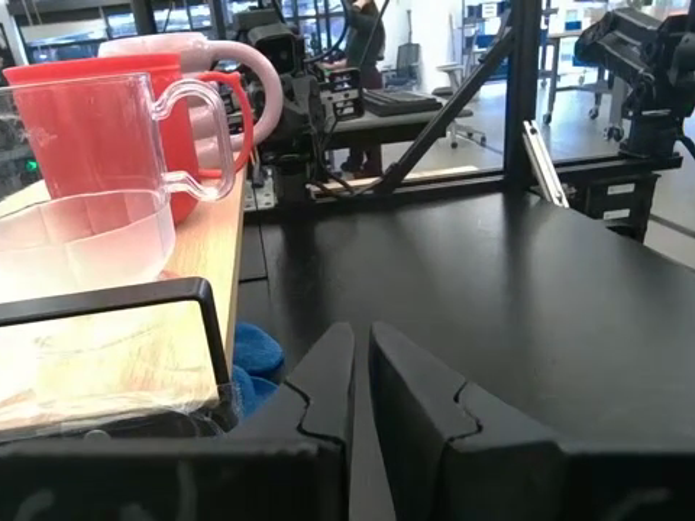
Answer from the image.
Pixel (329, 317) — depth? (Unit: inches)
Approximately 17.5 in.
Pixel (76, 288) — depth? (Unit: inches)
Approximately 5.6 in.
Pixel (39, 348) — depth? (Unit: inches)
Approximately 4.4 in.
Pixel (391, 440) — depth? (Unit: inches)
Approximately 3.4 in.
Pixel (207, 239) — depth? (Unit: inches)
Approximately 9.6 in.
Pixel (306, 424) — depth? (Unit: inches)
Approximately 2.4 in.
